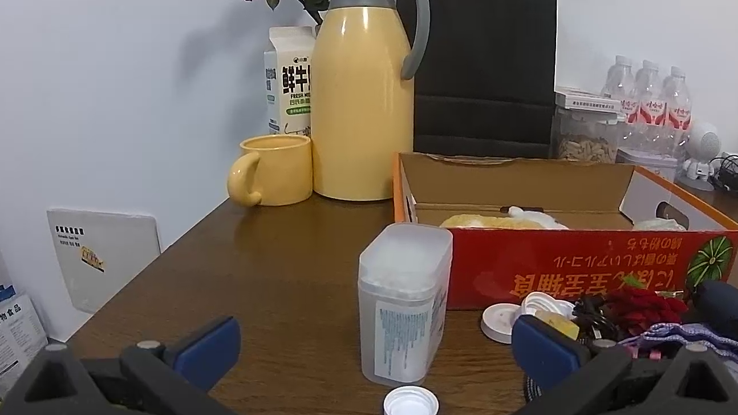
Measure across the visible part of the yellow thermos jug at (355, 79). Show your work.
True size: about 13.2 cm
Edges: (311, 73), (413, 87)
Apparent size = sqrt((413 - 311)^2 + (87 - 73)^2) = 103 px
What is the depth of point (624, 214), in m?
0.51
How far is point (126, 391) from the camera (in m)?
0.08
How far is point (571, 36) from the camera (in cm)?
67.0
